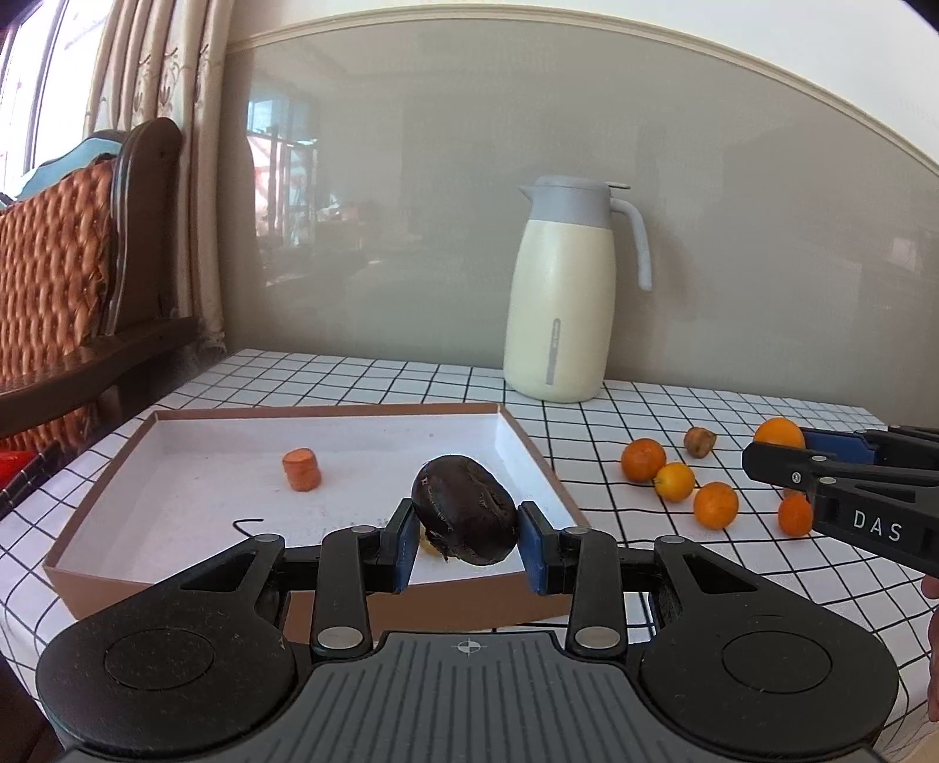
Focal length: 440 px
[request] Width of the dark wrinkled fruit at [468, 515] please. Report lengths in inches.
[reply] Around 1.1 inches
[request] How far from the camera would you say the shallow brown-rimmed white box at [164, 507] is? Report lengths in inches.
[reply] Around 11.0 inches
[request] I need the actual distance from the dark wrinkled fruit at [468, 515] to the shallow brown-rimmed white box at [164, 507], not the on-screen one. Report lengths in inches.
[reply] Around 11.3 inches
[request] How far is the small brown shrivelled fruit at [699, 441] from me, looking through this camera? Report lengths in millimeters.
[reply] Around 409 millimeters
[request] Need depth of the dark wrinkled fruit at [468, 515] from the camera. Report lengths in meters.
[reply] Around 0.129 meters
